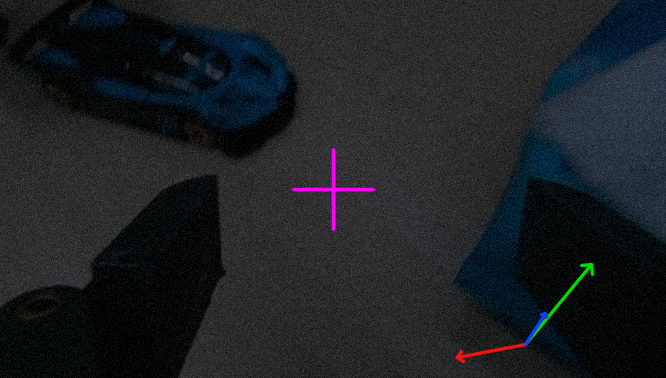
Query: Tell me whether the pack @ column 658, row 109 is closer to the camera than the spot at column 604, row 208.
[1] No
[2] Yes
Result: [1]
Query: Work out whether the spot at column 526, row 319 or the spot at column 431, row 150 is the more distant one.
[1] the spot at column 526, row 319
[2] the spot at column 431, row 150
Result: [2]
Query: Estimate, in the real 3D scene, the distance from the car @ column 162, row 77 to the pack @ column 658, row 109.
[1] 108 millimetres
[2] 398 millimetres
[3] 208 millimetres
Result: [3]
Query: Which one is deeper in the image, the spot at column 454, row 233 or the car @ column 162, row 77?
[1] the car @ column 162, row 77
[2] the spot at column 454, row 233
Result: [1]
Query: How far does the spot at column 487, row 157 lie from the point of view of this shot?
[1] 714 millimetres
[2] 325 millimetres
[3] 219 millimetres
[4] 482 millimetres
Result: [3]
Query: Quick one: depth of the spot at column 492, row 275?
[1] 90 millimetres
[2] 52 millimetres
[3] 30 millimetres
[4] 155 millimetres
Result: [4]
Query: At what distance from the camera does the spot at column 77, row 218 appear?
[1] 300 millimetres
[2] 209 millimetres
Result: [2]
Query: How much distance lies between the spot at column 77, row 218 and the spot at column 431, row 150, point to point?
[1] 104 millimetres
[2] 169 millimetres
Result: [2]
